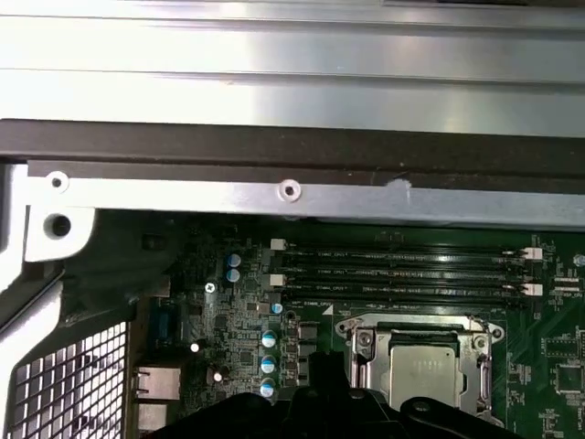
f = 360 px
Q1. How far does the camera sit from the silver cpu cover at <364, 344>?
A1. 21.4 centimeters or so.

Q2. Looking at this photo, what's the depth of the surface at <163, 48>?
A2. Roughly 25.8 centimeters.

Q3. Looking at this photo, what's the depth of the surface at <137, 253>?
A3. Roughly 13.4 centimeters from the viewpoint.

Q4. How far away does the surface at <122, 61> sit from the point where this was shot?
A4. The depth is 25.7 centimeters.

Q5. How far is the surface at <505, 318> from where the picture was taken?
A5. About 22.0 centimeters from the camera.

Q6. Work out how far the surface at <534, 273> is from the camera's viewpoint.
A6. Maybe 20.5 centimeters.

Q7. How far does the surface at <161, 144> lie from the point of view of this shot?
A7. Roughly 7.6 centimeters.

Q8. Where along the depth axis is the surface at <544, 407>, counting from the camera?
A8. It's roughly 21.7 centimeters from the lens.

